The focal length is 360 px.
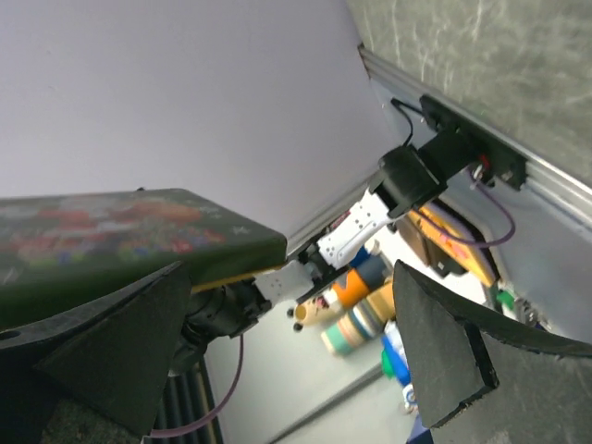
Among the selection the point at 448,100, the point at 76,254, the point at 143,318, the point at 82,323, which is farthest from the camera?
the point at 448,100

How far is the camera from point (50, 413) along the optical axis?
0.069 m

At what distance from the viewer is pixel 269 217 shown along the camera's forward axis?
85.5 cm

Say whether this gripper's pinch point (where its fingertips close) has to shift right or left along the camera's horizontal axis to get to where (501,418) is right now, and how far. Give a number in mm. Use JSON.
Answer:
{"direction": "right", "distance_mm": 42}

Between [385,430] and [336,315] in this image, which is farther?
[336,315]

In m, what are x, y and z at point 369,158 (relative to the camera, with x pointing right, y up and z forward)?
(0.158, 0.145, 0.861)

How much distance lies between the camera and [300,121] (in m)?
0.729

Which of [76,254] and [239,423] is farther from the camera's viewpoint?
[239,423]

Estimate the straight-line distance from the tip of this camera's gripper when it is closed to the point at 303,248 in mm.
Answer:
556

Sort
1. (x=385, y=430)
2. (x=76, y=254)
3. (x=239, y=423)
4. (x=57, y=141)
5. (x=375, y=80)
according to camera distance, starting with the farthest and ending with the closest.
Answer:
1. (x=239, y=423)
2. (x=385, y=430)
3. (x=375, y=80)
4. (x=57, y=141)
5. (x=76, y=254)

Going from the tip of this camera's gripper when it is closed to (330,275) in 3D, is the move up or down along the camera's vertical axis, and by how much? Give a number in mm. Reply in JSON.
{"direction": "down", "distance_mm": 84}

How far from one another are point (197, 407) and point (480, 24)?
102.24 inches

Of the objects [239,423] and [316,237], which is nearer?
[316,237]

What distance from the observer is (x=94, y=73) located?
545mm

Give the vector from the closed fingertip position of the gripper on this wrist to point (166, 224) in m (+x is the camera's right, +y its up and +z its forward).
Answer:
(-0.073, 0.016, 0.061)

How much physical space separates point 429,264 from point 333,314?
1399mm

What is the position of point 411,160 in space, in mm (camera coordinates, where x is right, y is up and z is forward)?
(147, 81, 493)

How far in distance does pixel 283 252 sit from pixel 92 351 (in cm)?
13.0

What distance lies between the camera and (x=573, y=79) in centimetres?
29.2

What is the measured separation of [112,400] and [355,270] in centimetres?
243.8

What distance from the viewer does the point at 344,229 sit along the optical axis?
0.605m

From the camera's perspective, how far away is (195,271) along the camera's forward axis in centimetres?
16.8

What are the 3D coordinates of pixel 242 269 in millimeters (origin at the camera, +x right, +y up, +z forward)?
(-31, -25, 187)

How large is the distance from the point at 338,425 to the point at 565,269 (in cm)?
203.8

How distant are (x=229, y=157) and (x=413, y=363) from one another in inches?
25.59

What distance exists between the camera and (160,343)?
116 millimetres

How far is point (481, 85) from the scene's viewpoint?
16.31 inches
